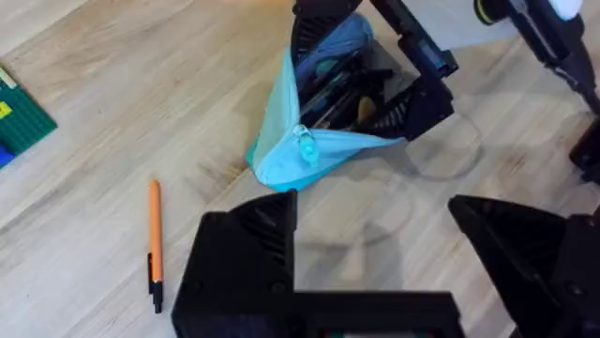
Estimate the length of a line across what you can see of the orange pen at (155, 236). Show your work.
Real size ≈ 14.6 cm
Edges: (155, 180), (155, 313)
Size in pixels = 313 − 180 = 133 px
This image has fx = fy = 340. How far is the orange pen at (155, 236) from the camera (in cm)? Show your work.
Distance = focal length × real size ÷ size in pixels = 340 × 14.6 ÷ 133 = 37.3 cm
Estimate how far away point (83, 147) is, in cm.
40.9
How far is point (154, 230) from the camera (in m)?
0.386
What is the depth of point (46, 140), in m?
0.407
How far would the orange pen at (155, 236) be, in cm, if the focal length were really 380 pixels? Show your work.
Distance = focal length × real size ÷ size in pixels = 380 × 14.6 ÷ 133 = 41.7 cm
